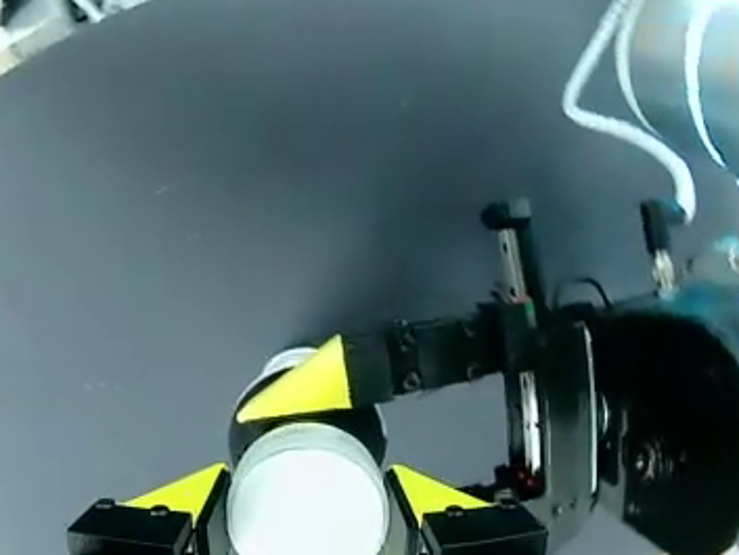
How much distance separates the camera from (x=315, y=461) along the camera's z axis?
89 mm

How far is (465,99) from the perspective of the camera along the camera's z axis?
34.7cm

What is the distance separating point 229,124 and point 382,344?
0.806 feet

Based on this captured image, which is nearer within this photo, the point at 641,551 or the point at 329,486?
the point at 329,486

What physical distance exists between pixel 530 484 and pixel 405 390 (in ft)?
0.192

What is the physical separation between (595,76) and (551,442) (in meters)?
0.415

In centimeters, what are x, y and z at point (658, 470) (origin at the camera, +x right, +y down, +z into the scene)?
(7.8, 4.7, 9.0)

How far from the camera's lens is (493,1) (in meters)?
0.377

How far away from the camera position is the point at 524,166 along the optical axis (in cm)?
34.8

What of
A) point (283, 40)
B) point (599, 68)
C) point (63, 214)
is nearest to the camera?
point (63, 214)

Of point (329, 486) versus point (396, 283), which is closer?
point (329, 486)

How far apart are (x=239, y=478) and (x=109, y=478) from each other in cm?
24.4

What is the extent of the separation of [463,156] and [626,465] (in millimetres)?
274

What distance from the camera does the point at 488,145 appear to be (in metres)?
0.344

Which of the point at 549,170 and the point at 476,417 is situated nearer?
the point at 476,417

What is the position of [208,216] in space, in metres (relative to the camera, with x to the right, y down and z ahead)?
(-0.111, -0.044, 0.292)

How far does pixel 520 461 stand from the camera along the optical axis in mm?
142

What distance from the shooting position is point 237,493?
0.087m

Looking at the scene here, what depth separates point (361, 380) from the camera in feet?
0.422

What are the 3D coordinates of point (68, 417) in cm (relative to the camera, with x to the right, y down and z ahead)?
(-21.4, 9.8, 25.1)

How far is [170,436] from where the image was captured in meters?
0.265

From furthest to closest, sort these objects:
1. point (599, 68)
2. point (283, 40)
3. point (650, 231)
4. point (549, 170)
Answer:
point (599, 68)
point (549, 170)
point (283, 40)
point (650, 231)

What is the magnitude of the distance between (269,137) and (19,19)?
1.033 m
